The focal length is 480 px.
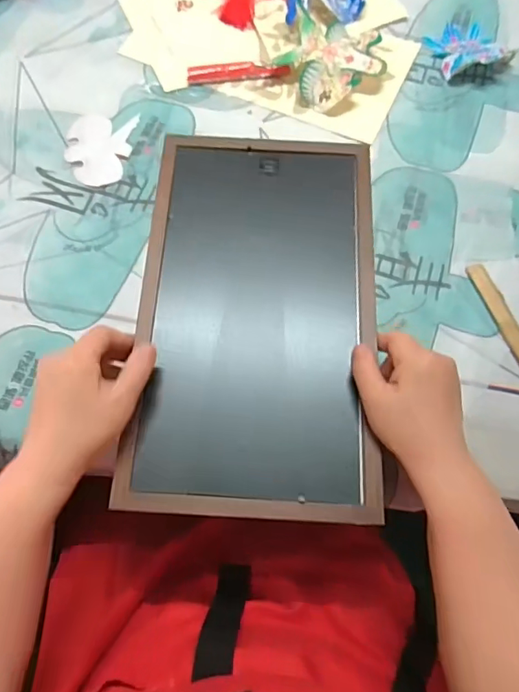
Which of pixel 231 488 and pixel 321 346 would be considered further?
pixel 321 346

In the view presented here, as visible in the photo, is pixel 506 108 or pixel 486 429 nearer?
pixel 486 429

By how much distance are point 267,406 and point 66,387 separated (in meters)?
0.148

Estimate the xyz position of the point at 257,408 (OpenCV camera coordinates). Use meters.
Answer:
(-0.002, 0.049, 0.375)

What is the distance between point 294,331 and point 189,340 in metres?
0.089

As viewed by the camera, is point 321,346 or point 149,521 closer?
point 321,346

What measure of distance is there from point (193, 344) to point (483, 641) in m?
0.289

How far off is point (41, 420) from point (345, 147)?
371mm

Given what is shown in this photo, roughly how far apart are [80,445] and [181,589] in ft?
0.817

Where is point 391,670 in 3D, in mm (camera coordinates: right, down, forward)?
(115, 281, 418)

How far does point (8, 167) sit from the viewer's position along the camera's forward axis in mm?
511

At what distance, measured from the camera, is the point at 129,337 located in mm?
388

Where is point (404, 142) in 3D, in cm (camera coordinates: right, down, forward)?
(16.1, -22.7, 53.7)

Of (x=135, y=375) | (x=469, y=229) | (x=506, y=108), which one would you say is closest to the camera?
(x=135, y=375)

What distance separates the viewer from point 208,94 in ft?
1.844

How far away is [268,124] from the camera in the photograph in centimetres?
54.4

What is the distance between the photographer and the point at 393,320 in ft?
1.508

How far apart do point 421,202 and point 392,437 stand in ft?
0.916

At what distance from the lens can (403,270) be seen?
0.477m

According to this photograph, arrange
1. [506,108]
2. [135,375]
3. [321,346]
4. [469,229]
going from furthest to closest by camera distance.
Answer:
[506,108] → [469,229] → [321,346] → [135,375]

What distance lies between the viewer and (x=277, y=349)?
1.313 ft

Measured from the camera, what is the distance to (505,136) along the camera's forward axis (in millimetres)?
546

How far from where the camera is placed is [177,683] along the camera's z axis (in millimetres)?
375
